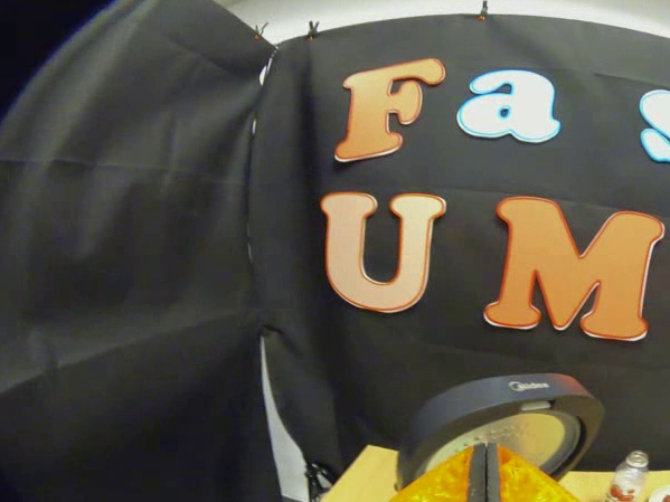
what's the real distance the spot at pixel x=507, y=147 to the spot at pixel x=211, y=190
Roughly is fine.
Roughly 75 centimeters
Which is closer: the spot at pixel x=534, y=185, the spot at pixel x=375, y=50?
The spot at pixel x=534, y=185
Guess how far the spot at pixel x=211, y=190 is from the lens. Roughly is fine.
Roughly 93 centimeters
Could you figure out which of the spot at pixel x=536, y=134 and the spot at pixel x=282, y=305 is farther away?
The spot at pixel x=282, y=305
